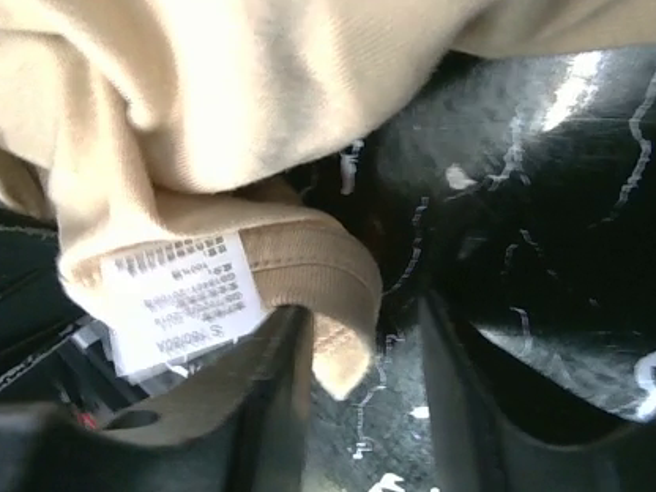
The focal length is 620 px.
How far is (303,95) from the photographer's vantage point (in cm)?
10.3

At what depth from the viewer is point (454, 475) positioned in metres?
0.094

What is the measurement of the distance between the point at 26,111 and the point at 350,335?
0.285ft

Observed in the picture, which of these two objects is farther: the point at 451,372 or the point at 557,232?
the point at 557,232

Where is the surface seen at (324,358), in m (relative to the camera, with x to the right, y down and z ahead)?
(-0.001, 0.030, 0.165)

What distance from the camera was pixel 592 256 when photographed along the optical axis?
114 mm

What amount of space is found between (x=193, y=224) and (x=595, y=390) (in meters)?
0.090

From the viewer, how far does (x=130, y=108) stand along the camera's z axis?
0.117m

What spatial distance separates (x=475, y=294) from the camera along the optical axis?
139mm

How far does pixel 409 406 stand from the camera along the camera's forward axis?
17.6cm

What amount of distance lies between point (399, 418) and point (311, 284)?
6.6cm

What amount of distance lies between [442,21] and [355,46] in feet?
0.046

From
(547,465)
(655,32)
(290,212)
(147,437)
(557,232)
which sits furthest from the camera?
(290,212)

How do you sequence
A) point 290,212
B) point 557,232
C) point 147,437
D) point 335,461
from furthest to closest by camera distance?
1. point 335,461
2. point 290,212
3. point 557,232
4. point 147,437

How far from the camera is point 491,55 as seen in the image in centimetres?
10.7

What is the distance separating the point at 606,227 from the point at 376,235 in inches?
2.34

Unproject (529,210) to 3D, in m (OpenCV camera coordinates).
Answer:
(0.040, -0.007, 0.120)

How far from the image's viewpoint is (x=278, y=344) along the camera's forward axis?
108mm

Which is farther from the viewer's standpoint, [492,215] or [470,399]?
[492,215]

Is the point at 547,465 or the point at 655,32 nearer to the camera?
the point at 547,465

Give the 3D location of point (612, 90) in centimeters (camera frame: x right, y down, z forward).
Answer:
(4.7, -2.6, 9.8)

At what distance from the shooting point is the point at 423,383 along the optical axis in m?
0.168

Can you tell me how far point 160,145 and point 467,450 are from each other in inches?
3.08
